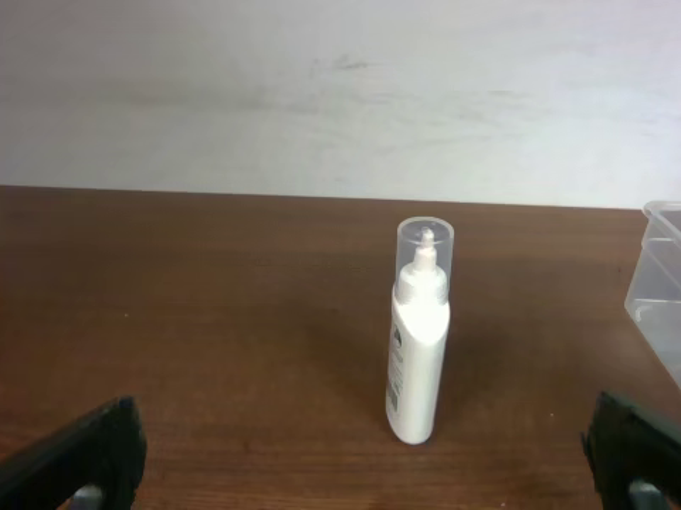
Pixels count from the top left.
**Question:** which one is more distant the point at (x=199, y=114) or the point at (x=43, y=252)
Answer in a sentence.
**Answer:** The point at (x=199, y=114) sits farther back.

**Question:** How far is the point at (x=148, y=244) from me, looking through this camera in cm? Tell me briefly.
**Answer:** Around 51.4 centimeters.

**Question:** Estimate the distance that separates the point at (x=43, y=252) and the point at (x=199, y=114). Answer in cm. Tell me briefly.
**Answer:** Looks like 23.6 centimeters.

**Question:** how about the point at (x=651, y=326), is it farther than 20 centimeters from the camera
**Answer:** yes

**Question:** Which is closer to where the photo was taken from, the point at (x=458, y=475) or the point at (x=458, y=274)? Answer in a sentence.
**Answer:** The point at (x=458, y=475) is nearer the lens.

**Question:** please estimate depth for the point at (x=449, y=111)
Answer in cm. Answer in a sentence.
**Answer:** It's 55.8 centimeters away.

